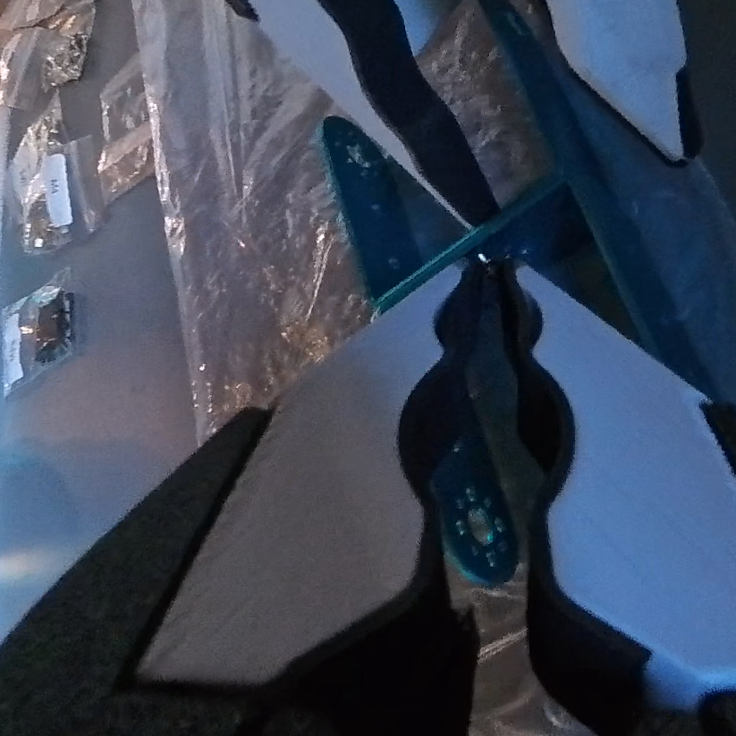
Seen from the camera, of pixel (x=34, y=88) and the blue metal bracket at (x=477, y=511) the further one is pixel (x=34, y=88).
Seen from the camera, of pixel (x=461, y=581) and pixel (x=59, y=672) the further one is pixel (x=461, y=581).
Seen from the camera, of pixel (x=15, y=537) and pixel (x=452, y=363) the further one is pixel (x=15, y=537).
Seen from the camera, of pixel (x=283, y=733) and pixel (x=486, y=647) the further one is pixel (x=486, y=647).
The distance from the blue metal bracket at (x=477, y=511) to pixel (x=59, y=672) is 9.9 centimetres.
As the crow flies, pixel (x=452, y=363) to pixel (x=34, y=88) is 33.5 centimetres.
